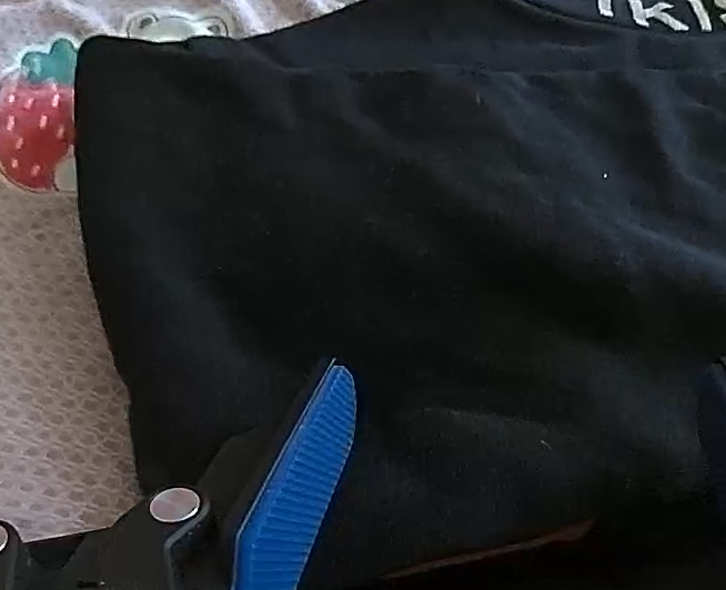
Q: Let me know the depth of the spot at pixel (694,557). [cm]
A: 12.3
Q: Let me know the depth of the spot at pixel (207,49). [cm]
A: 19.3
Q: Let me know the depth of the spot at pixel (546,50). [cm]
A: 20.5
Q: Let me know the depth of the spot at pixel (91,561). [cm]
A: 8.2
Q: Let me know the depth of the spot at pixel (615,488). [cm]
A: 11.8
